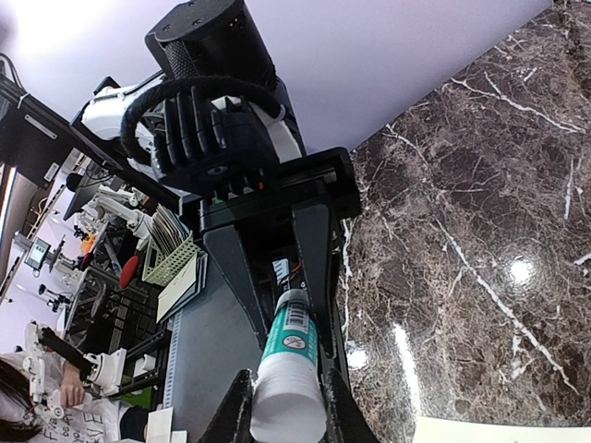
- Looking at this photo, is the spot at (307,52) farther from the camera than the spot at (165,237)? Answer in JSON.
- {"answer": false}
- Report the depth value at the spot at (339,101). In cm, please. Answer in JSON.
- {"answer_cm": 57.4}
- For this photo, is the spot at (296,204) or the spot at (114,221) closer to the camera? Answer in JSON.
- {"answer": "spot at (296,204)"}
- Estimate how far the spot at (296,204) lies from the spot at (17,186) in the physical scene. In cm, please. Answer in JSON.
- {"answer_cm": 496.2}
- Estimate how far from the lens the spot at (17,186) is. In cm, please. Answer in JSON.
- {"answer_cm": 331.5}
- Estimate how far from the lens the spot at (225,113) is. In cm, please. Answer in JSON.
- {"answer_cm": 9.0}
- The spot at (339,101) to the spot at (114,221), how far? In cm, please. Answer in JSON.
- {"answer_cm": 330.2}
